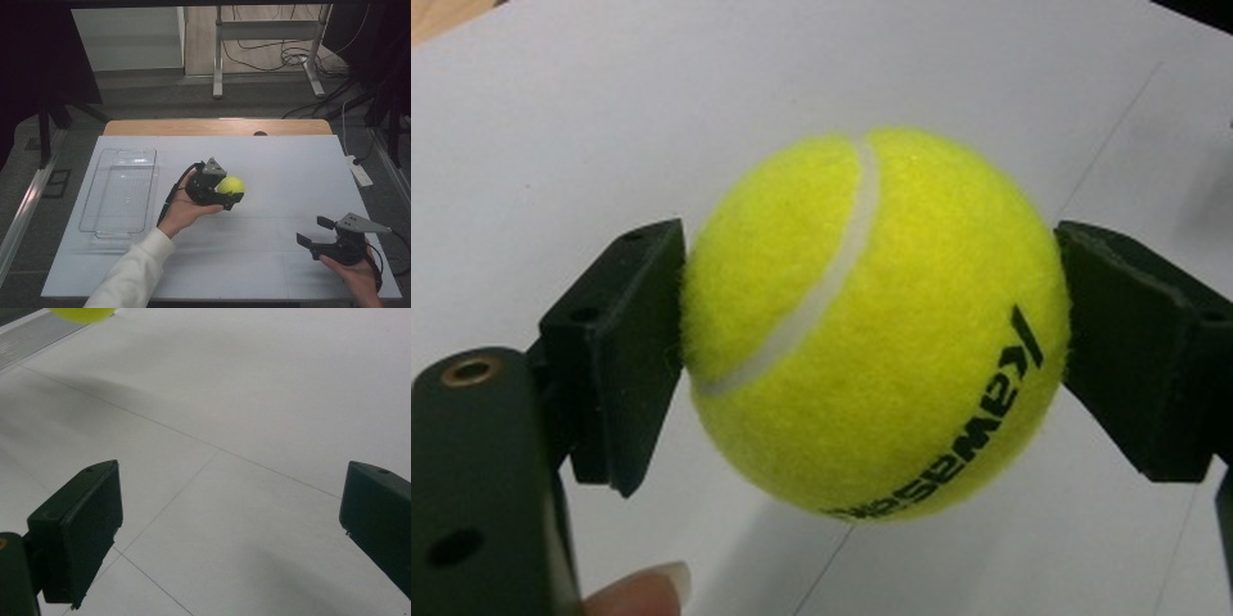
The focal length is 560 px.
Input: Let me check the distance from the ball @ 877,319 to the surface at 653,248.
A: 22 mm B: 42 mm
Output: B
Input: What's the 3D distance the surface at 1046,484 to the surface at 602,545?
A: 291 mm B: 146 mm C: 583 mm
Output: B
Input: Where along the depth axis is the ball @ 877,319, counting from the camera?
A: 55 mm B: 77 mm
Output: B
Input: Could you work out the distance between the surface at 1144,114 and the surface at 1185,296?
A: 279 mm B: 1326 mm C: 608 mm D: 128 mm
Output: A
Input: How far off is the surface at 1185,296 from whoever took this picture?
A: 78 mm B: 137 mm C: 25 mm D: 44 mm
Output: A
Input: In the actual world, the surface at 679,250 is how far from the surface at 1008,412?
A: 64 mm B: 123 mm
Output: A
